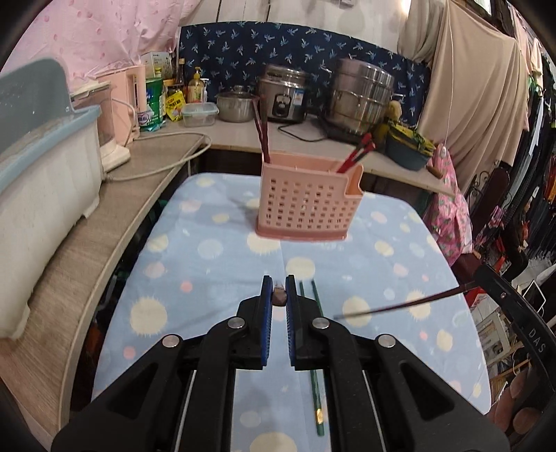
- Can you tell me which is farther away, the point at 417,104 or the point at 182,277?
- The point at 417,104.
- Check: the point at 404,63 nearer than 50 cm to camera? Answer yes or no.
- No.
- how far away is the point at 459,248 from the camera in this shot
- 82.0 cm.
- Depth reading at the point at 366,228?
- 46.1 cm.
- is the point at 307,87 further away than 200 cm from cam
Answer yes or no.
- No.
